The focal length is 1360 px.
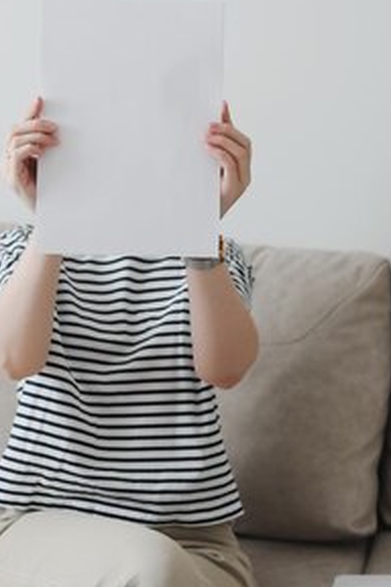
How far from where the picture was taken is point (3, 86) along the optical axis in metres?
2.70

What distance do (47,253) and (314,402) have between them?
667mm

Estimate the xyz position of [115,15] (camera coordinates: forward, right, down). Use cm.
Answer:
(151, -9, -31)

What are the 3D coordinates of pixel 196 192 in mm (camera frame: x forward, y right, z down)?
(1555, 1, -115)

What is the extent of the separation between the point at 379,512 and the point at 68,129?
976mm

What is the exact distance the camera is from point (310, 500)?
2102mm

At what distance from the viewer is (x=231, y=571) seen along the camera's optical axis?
1.82 metres

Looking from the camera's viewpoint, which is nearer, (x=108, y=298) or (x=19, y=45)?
(x=108, y=298)

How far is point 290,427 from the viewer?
6.98ft

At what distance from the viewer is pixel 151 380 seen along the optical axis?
1852 mm

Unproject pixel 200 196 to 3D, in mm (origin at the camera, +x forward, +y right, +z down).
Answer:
(1556, 6, -110)

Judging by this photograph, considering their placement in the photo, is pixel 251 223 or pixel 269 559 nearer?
pixel 269 559

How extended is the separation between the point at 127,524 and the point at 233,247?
0.47 meters

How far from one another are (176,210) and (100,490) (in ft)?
1.50

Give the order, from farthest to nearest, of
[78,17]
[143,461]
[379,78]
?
[379,78] → [143,461] → [78,17]

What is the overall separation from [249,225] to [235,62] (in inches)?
12.2

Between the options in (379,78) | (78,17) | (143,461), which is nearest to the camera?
(78,17)

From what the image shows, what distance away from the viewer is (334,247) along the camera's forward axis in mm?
2554

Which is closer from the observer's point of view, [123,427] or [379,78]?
[123,427]

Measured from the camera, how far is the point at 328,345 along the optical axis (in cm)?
215

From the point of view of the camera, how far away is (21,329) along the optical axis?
1742mm

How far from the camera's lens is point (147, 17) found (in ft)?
4.99

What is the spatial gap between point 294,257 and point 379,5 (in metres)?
0.56
